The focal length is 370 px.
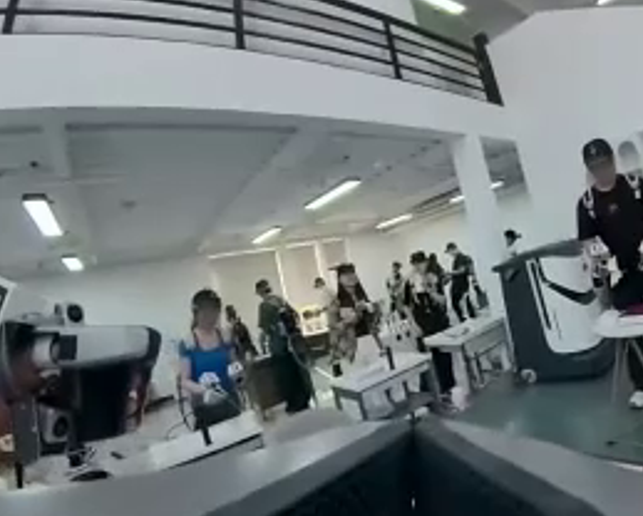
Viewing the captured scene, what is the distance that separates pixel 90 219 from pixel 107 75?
2745 millimetres

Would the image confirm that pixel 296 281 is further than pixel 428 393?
Yes

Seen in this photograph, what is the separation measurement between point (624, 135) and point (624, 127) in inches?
2.82

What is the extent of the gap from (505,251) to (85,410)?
3.522 m

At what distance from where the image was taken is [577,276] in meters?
2.313

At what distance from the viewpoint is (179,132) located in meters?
2.843

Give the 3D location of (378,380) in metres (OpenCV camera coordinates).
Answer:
(0.359, 0.826, 2.441)

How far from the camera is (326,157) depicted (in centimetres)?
396.9

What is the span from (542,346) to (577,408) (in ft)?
2.023

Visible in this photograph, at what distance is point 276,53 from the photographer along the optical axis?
275.8 centimetres

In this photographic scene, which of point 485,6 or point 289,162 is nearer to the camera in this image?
point 289,162

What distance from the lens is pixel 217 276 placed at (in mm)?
6722

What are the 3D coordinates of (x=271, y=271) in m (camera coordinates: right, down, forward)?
(-0.911, 0.251, 7.014)

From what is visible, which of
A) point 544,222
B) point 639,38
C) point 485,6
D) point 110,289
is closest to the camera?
point 639,38

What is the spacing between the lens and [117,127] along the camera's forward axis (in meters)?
2.579

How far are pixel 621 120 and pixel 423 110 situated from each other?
187.3 centimetres

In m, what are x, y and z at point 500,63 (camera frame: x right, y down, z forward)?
(1.971, -2.273, 3.642)

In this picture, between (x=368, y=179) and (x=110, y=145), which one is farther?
(x=368, y=179)

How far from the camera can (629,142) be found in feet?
8.190

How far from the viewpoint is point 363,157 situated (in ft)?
13.599

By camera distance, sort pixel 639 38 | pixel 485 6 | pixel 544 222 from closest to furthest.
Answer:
pixel 639 38, pixel 544 222, pixel 485 6

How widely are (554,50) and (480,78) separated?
3.183 feet

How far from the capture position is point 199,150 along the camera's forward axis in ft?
10.540
